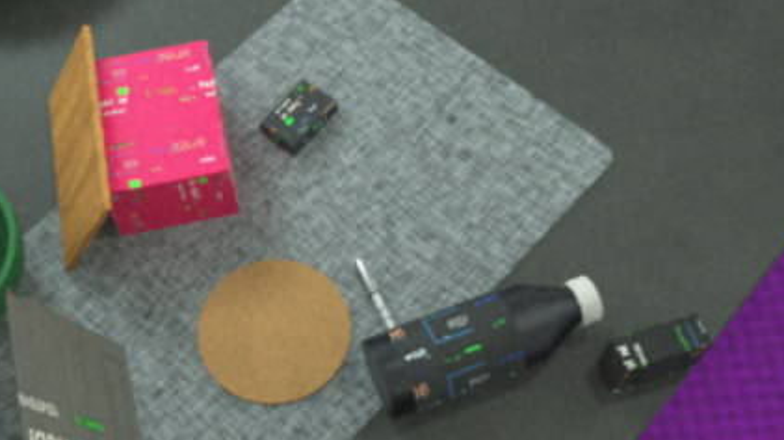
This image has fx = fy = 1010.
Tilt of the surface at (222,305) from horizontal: 0°
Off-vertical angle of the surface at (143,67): 90°
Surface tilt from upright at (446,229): 90°
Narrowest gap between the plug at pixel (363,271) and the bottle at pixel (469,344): 1.2 cm
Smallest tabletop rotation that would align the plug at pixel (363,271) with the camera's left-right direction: 65°
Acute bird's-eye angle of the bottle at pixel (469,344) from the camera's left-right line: 23°
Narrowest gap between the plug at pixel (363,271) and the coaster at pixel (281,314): 1.5 cm
